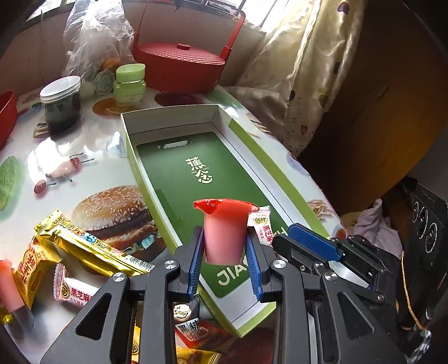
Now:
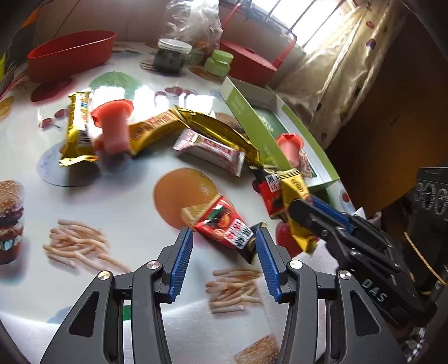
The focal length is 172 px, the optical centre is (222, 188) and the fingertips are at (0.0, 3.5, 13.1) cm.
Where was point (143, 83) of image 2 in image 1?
[29, 168]
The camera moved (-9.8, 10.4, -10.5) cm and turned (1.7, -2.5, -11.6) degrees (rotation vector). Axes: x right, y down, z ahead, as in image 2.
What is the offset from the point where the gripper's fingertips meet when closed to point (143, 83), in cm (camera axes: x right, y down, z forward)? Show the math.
In image 1: (29, 168)
Lens distortion: too large to triangulate
Estimated depth: about 22.0 cm
Right of the camera: about -12.9 cm
Down from the camera: about -17.0 cm
From the fingertips = (right, down, depth) - fingertips = (-12.9, -17.0, 22.0) - (0.0, 3.5, 13.1) = (-12.9, -20.5, 8.9) cm
Is that point where the fingertips would close? no
